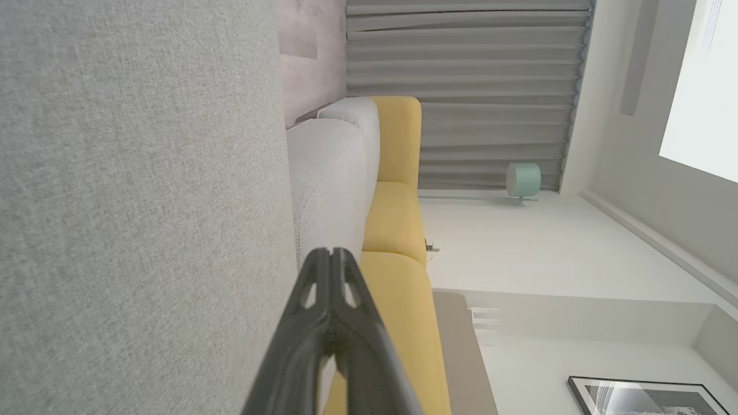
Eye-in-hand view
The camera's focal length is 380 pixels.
depth reading for the spot at (622,188): 3.29 metres
the spot at (547,173) or the spot at (697,325) in front: The spot at (697,325)
nearer of the spot at (143,31) and the spot at (580,41): The spot at (143,31)
the spot at (679,400) observed depth: 1.67 metres
the spot at (696,169) distance from lens: 2.55 metres
